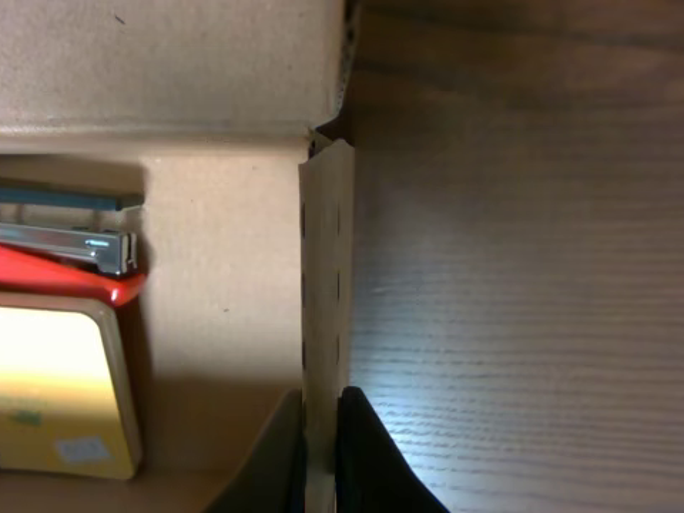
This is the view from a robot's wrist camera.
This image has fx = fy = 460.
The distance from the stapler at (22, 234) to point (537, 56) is 17.6 cm.
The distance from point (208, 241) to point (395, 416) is 9.8 cm.
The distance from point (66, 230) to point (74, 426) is 6.7 cm.
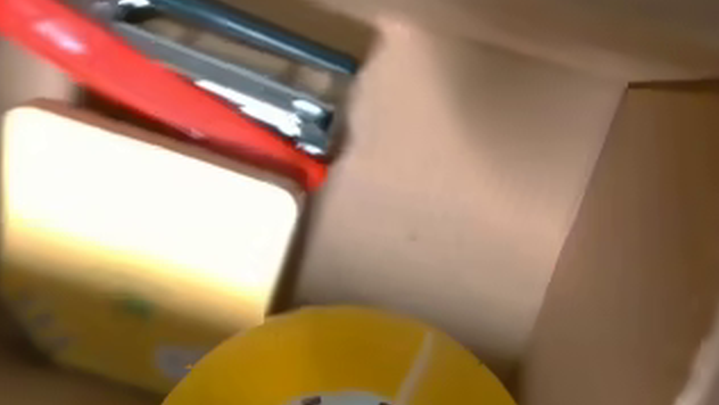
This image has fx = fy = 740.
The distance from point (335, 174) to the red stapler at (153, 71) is 5.8 cm.
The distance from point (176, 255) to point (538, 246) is 10.4 cm.
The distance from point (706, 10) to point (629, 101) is 9.4 cm.
